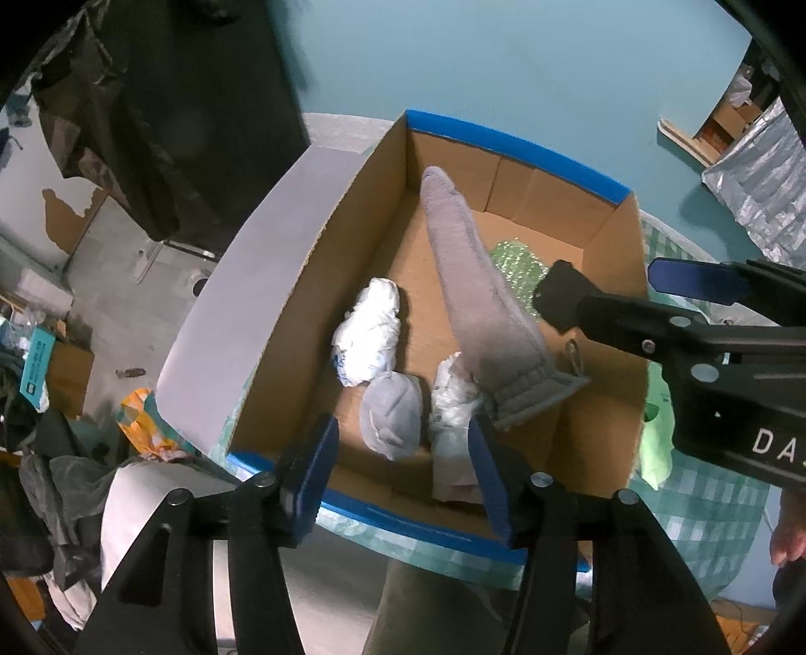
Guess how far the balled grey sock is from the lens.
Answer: 20.7 cm.
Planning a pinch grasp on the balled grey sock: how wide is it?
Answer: Just about 4.6 cm.
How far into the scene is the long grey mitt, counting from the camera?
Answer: 19.4 cm.
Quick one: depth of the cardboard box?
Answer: It's about 22.0 cm away.
